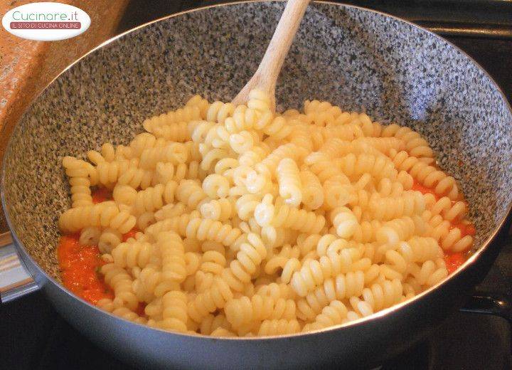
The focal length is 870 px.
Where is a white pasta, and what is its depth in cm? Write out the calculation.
Position in the image: (266, 218)
Edges: (58, 221), (465, 215)
Size in pixels = √((465 − 58)² + (221 − 215)²) = 407 px
Actual size ≈ 22.0 cm
Depth = focal length × actual size / size in pixels = 870 × 22.0 / 407 = 47.0 cm
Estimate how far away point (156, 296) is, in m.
0.45
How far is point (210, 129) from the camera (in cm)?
50.1
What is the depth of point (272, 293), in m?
0.44
